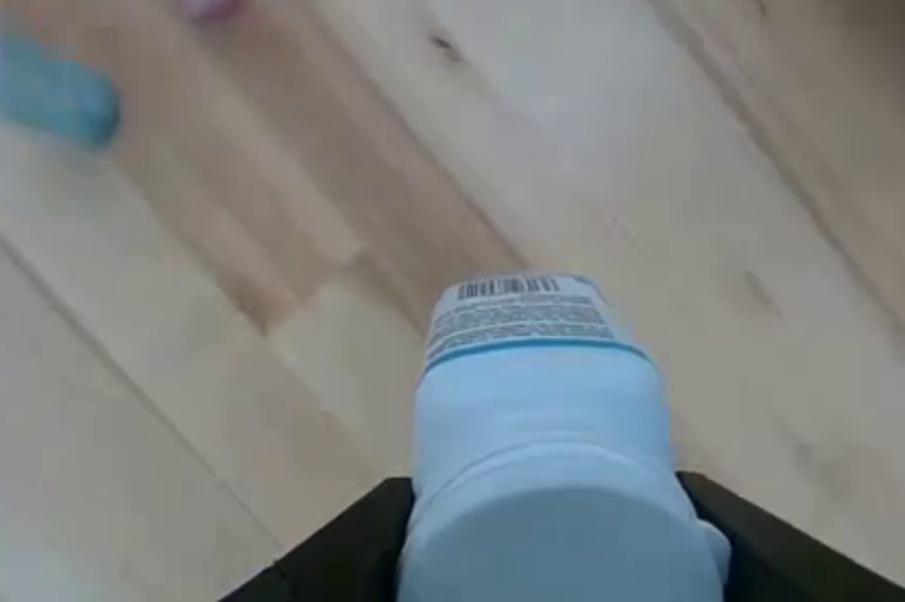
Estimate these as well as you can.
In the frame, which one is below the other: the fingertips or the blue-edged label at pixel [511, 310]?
The fingertips
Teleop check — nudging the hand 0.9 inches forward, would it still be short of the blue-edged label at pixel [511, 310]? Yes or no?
No
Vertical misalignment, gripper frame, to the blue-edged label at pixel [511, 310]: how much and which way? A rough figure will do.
1 inch up
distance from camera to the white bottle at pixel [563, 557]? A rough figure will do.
3 inches
